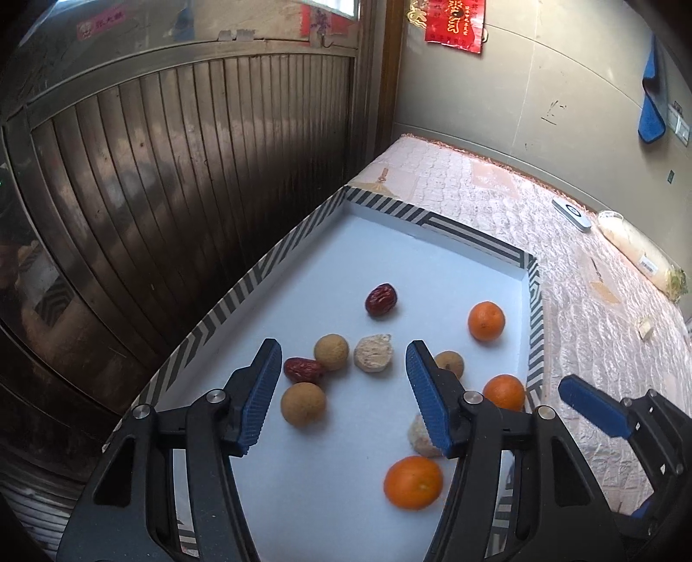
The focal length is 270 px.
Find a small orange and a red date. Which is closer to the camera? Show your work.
Small orange: at (414, 479), depth: about 10.6 cm
Red date: at (380, 301), depth: about 19.7 cm
Compare the depths: 10.6 < 19.7
Answer: small orange
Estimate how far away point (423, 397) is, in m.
0.091
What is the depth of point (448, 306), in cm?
21.7
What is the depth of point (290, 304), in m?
0.211
